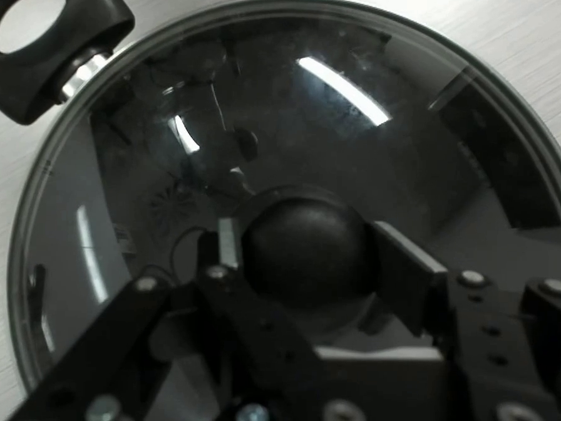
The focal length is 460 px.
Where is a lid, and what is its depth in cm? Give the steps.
Position in the image: (293, 89)
Edges: (18, 213), (543, 127)
Size in the image = sqrt((543 - 18)^2 + (213 - 127)^2) = 532 px
Actual size ≈ 24.0 cm
Depth = focal length * actual size / size in the image = 460 * 24.0 / 532 = 20.8 cm
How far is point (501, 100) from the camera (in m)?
0.206
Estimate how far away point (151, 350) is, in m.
0.110
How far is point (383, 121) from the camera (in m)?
0.214
